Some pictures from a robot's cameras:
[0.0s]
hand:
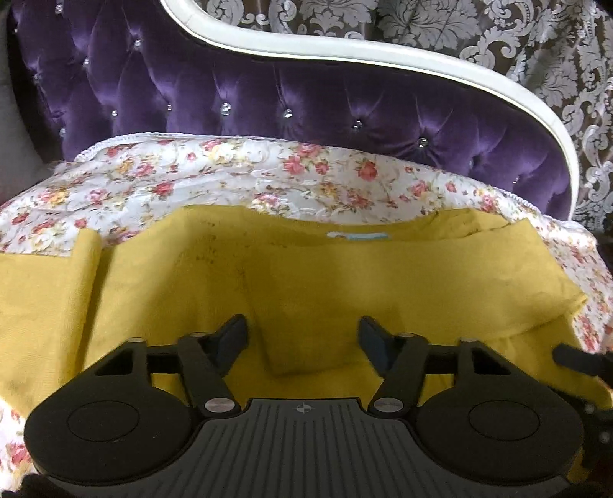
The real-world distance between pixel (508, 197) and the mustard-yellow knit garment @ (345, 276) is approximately 32 centimeters.
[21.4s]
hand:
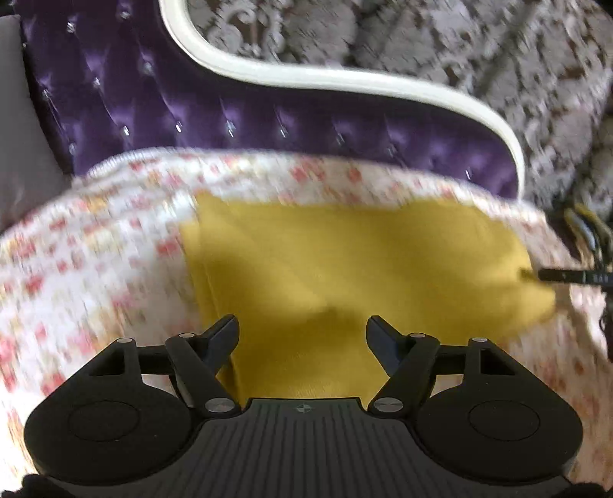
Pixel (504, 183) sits 51 centimeters from the camera.
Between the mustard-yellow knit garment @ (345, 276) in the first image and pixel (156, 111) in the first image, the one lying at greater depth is pixel (156, 111) in the first image.
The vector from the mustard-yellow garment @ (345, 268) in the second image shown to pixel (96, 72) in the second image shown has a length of 50 centimeters.
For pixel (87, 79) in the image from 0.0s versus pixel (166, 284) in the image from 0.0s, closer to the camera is pixel (166, 284) in the image from 0.0s.
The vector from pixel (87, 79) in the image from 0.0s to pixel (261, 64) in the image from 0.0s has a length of 28 centimeters.
